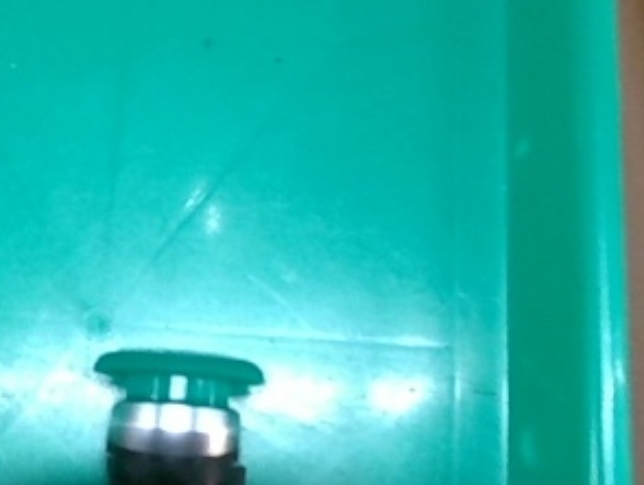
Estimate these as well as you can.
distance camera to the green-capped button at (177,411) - 17.0 cm.
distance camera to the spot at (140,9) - 23.4 cm.
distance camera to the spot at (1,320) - 20.8 cm.
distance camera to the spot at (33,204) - 21.6 cm.
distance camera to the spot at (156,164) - 22.4 cm.
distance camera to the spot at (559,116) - 22.8 cm.
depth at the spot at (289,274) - 22.3 cm.
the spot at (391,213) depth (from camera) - 23.1 cm.
